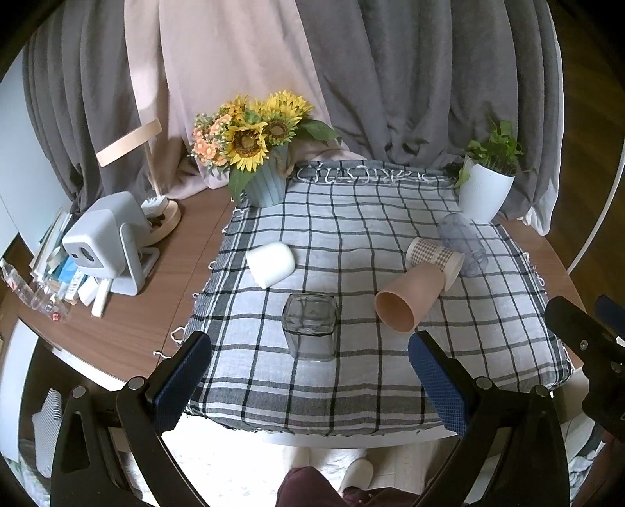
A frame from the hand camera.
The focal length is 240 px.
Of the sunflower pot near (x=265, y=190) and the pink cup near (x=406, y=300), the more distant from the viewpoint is the sunflower pot.
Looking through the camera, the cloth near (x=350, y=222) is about 52.0 centimetres away.
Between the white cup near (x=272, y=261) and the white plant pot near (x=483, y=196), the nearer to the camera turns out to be the white cup.
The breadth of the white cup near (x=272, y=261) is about 7.6 centimetres.
